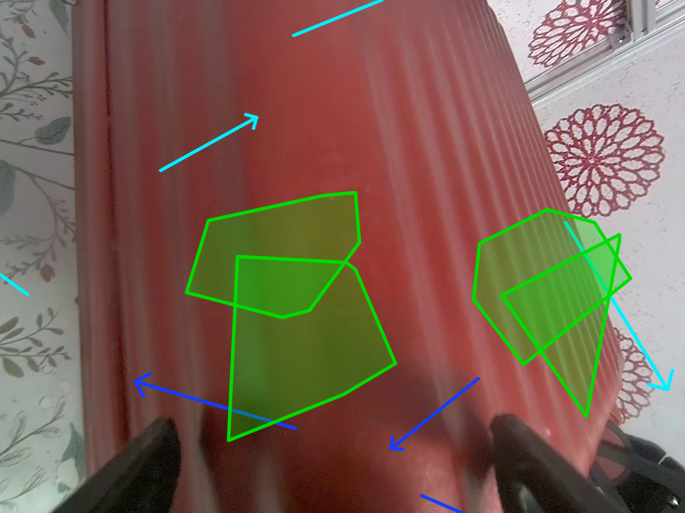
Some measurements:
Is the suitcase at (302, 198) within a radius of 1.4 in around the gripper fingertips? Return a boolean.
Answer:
False
